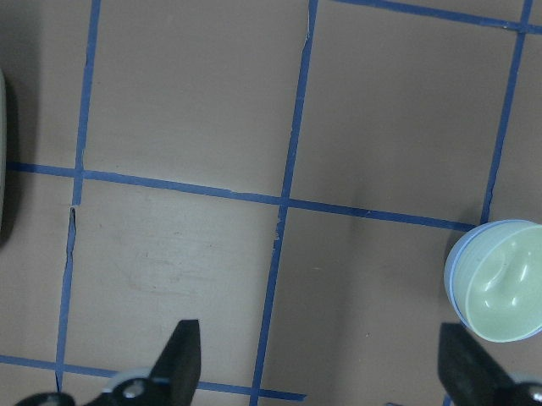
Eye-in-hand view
- pixel (455, 294) camera range: 421 mm
- depth reading for the stacked bowls at (500, 279): 461 mm
- range to pixel (487, 225): 428 mm
- Distance (pixel (378, 167), the stacked bowls at (500, 279)): 195 mm
- depth of pixel (141, 282): 476 mm
- pixel (54, 52) distance from lens: 447 mm
